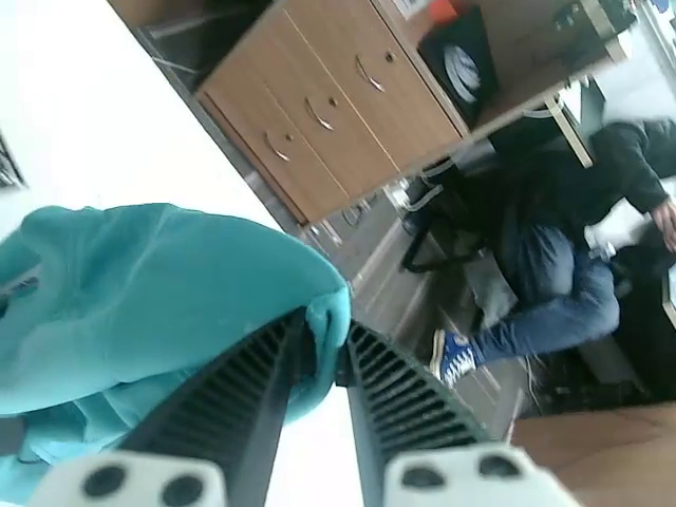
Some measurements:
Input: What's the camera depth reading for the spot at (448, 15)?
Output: Depth: 1.23 meters.
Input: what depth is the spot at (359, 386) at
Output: Roughly 0.10 meters from the viewpoint.
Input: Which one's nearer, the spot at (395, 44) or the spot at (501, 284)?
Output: It looks like the spot at (395, 44) is nearer.
